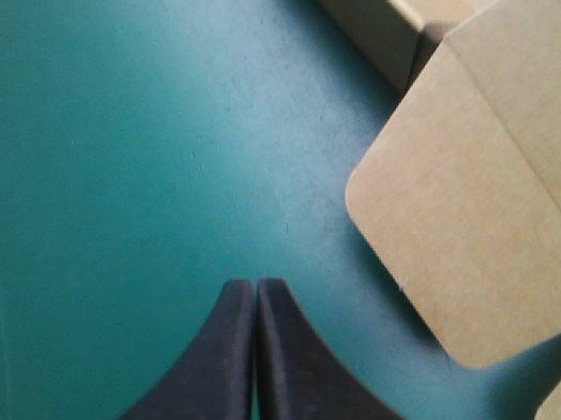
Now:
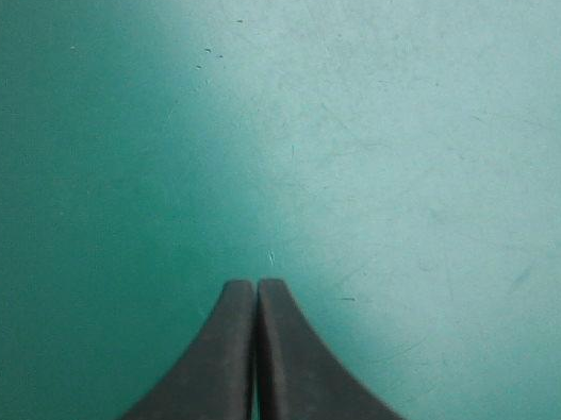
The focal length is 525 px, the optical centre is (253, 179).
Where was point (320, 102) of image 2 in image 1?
[309, 181]
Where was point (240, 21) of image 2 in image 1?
[228, 108]
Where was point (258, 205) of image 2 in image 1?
hidden
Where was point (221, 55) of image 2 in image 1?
[214, 141]
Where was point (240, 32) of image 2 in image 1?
[229, 118]
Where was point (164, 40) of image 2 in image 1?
[159, 130]
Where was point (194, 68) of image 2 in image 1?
[189, 155]
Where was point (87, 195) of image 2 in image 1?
[95, 283]
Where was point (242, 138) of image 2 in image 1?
[238, 220]
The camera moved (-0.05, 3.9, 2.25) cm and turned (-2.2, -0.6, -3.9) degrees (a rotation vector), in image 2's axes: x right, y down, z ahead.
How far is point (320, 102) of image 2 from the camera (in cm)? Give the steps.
Match in image 1: (309, 181)
Lens distortion: small
With the camera's turn undone = (309, 181) rotated by (2.2, 0.6, 3.9) degrees = (315, 165)
Parallax in y = 165 - 102 = 63 px
Pixels from centre = 165 - 179 = -14 px
Depth = (focal length * move down - pixels from centre * move ahead) / parallax = (525 * 3.9 - (-14) * 2.25) / 63 = (2047.5 - (-31.5)) / 63 = 2079 / 63 = 33.0 cm
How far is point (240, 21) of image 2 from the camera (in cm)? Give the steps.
Match in image 1: (228, 108)
Lens distortion: small
With the camera's turn undone = (228, 108) rotated by (2.2, 0.6, 3.9) degrees = (239, 86)
Parallax in y = 86 - 21 = 65 px
Pixels from centre = 86 - 179 = -93 px
Depth = (focal length * move down - pixels from centre * move ahead) / parallax = (525 * 3.9 - (-93) * 2.25) / 65 = (2047.5 - (-209.25)) / 65 = 2256.75 / 65 = 34.7 cm
